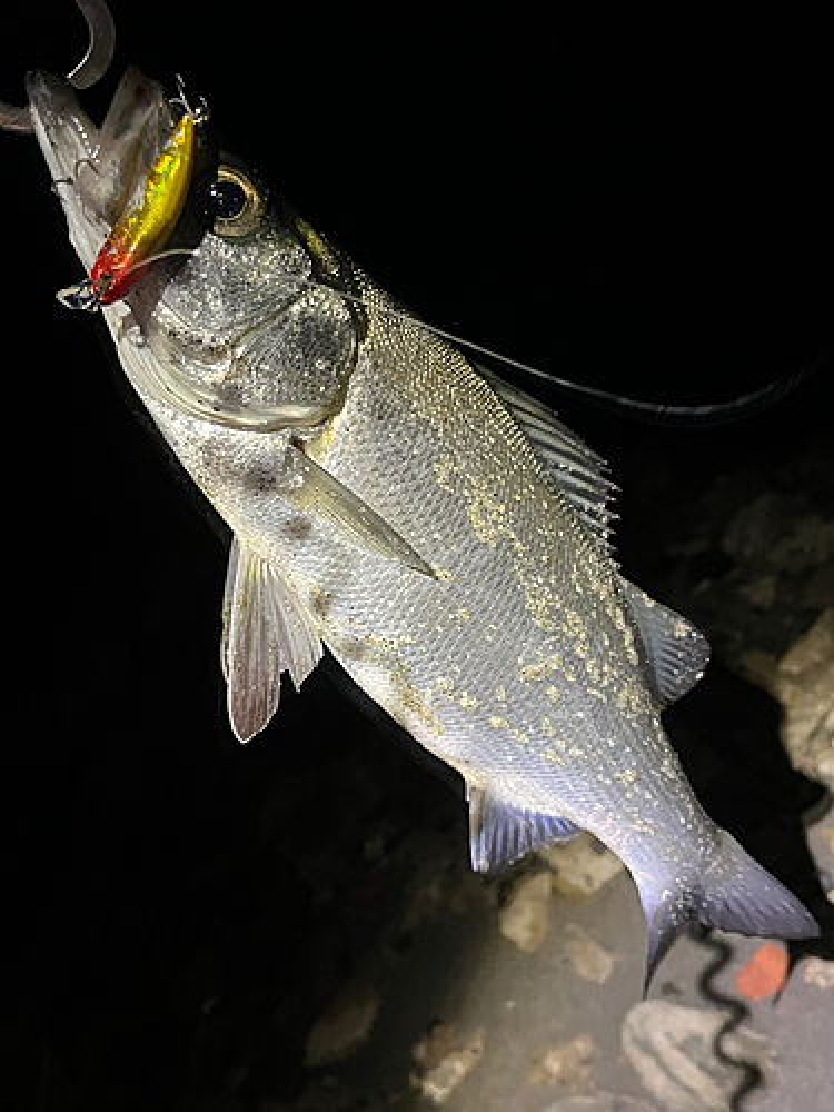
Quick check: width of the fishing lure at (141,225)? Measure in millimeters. 16 mm.
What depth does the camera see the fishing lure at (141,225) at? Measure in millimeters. 290 mm.
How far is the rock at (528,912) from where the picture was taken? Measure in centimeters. 54.7 cm.
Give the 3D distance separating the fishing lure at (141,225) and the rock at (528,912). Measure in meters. 0.437 m.
